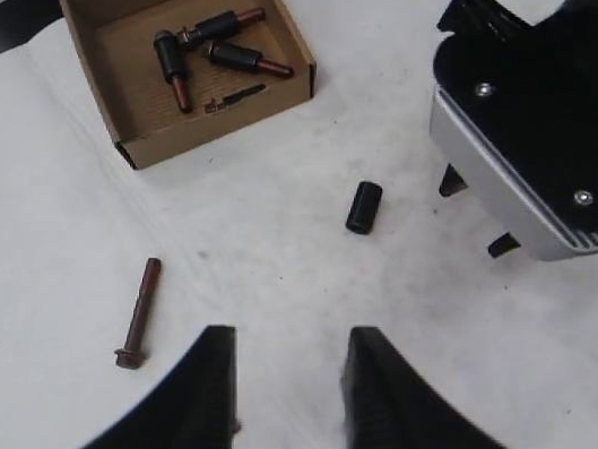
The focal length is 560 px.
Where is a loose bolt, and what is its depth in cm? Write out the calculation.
Location: (136, 314)
Opposite edges: (127, 367), (147, 261)
Span in the image = √((147 - 127)² + (367 - 261)²) = 108 px
Real span ≈ 7.2 cm
Depth = focal length × real span / span in the image = 560 × 7.2 / 108 = 37.3 cm
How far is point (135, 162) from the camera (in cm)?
41.4
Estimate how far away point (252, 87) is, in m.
0.425
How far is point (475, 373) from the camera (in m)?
0.344
